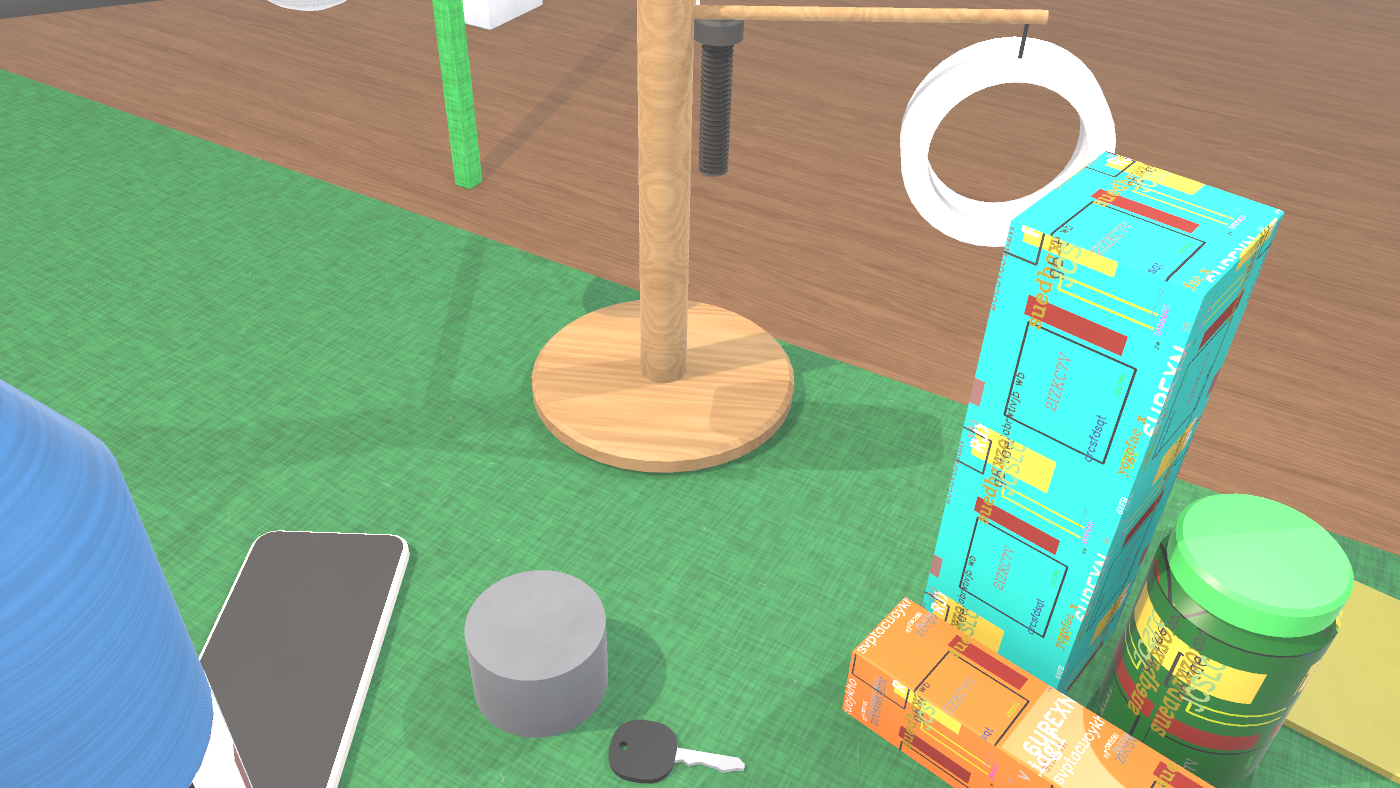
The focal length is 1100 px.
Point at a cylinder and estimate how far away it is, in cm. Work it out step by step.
Position in the image: (537, 653)
Edge pixels: (532, 571), (541, 737)
Size in the image = sqrt((541 - 532)**2 + (737 - 571)**2) = 166 px
Physical size ~ 6.9 cm
Distance = focal length * physical size / size in the image = 1100 * 6.9 / 166 = 45.7 cm
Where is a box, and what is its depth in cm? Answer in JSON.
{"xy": [1088, 404], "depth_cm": 38.1}
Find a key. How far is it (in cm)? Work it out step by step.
Position in the image: (657, 753)
Edge pixels: (610, 747), (744, 766)
Size in the image = sqrt((744 - 610)**2 + (766 - 747)**2) = 135 px
Physical size ~ 5.6 cm
Distance = focal length * physical size / size in the image = 1100 * 5.6 / 135 = 45.6 cm
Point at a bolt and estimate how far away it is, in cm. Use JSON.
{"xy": [716, 91], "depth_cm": 68.1}
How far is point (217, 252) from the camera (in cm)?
75.1
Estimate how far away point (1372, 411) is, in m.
1.694
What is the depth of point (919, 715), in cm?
44.0
